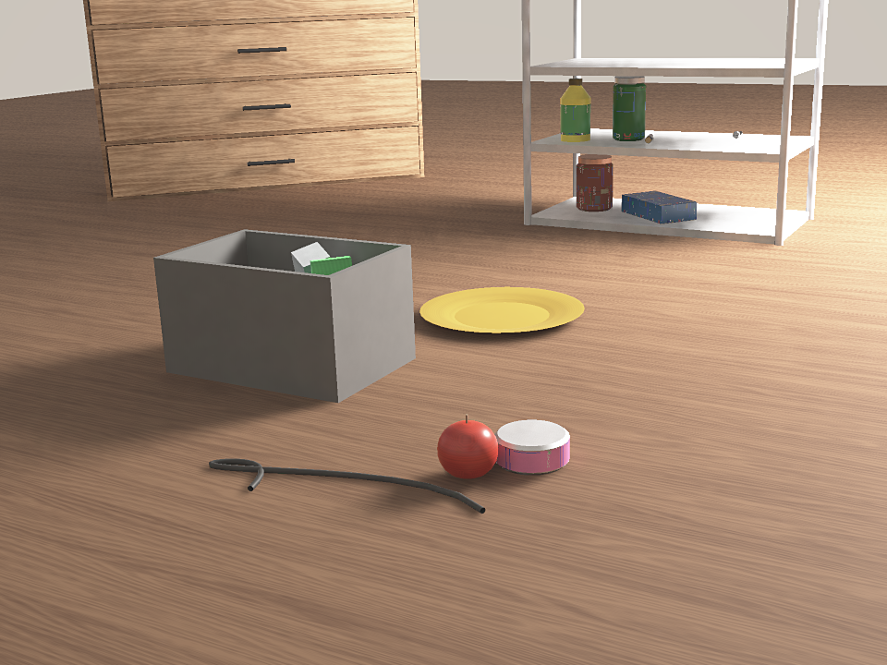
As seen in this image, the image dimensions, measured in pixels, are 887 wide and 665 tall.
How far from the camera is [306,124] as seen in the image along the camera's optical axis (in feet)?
9.961

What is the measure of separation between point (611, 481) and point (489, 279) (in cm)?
89.0

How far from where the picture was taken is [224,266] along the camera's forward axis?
1.490 metres

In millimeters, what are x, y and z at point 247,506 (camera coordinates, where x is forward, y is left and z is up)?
(1172, 208, -184)

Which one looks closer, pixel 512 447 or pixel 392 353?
pixel 512 447

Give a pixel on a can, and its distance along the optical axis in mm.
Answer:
(532, 447), 1212 mm

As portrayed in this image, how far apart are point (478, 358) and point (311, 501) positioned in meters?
0.495

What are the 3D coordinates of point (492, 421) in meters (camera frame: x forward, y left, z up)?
(1.378, -0.061, -0.111)

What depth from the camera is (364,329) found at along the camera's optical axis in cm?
149.2

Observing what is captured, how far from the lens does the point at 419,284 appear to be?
2025 mm

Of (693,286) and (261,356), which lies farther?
(693,286)

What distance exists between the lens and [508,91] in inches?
222.26

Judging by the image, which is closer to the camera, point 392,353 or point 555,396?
point 555,396

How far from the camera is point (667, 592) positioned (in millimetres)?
980

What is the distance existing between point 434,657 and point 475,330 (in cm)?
84.8

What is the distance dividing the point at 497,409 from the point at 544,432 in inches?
6.90

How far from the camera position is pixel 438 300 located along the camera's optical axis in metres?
1.867

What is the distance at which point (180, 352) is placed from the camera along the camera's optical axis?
5.166 feet
